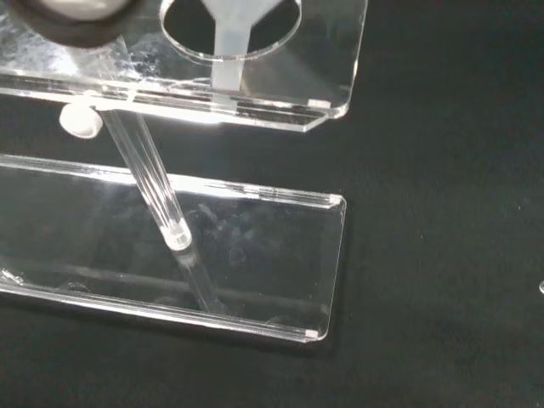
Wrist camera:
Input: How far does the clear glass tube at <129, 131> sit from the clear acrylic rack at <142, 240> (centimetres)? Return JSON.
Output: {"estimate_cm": 11.8}
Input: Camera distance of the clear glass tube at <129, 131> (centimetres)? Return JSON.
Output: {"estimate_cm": 22.9}
